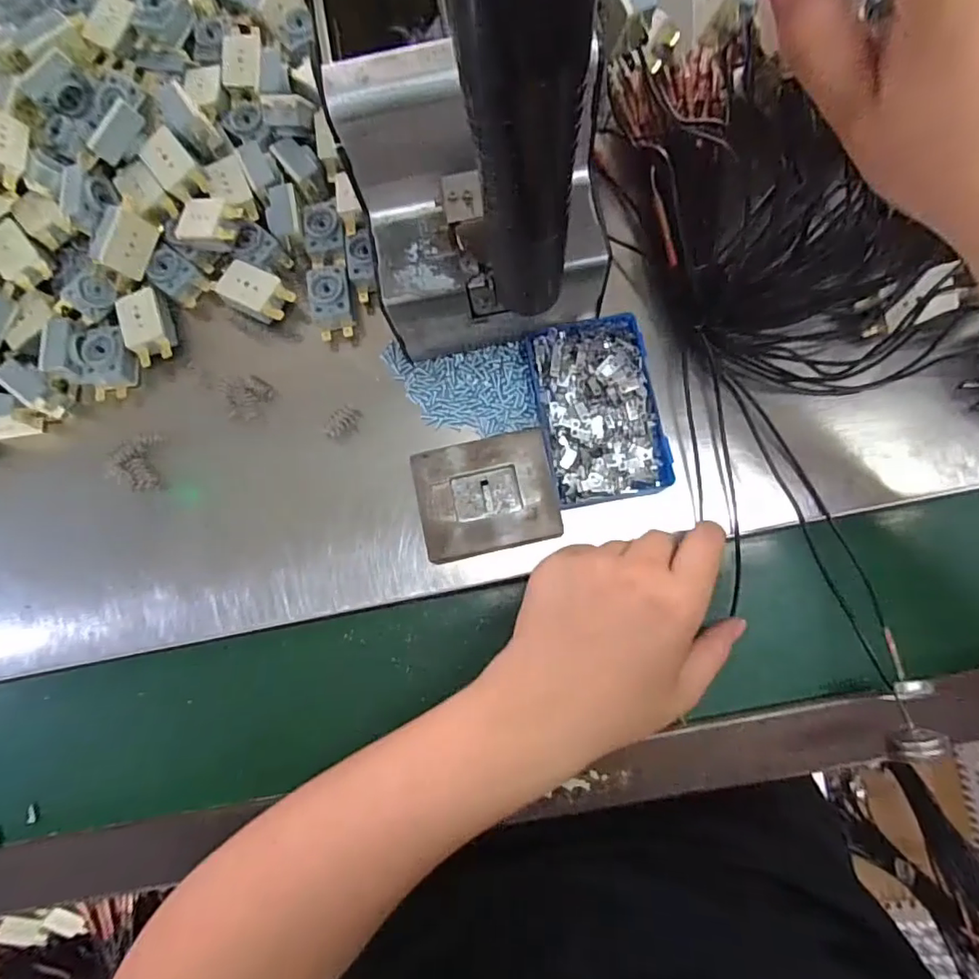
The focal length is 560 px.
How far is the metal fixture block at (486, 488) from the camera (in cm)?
33.5
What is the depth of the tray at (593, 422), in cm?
34.6
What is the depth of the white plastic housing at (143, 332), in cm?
37.0
